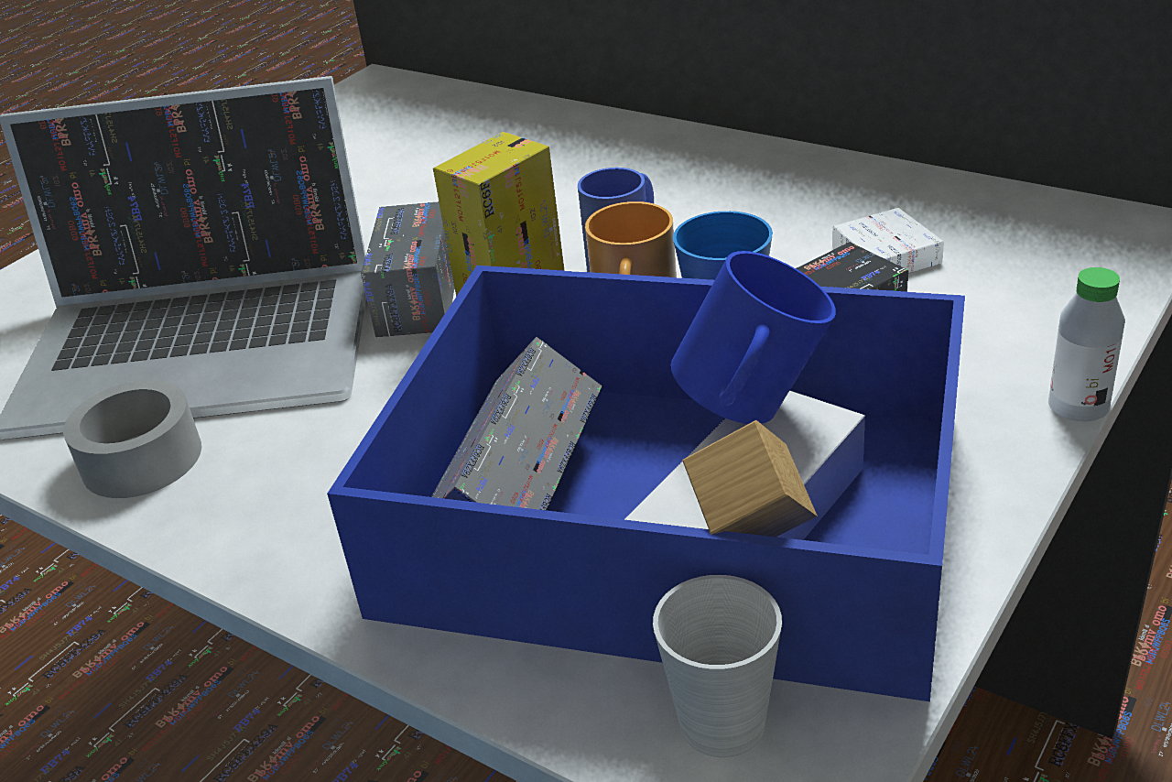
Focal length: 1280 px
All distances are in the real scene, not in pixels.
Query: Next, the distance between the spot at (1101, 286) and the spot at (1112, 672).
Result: approx. 87.3 cm
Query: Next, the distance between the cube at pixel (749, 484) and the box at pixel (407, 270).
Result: approx. 51.4 cm
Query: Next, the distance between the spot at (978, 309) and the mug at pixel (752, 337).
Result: approx. 35.9 cm
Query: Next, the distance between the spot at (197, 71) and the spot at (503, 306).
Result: approx. 337.2 cm
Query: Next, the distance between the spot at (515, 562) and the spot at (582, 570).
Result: approx. 4.6 cm
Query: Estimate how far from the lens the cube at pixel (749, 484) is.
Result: approx. 78.9 cm
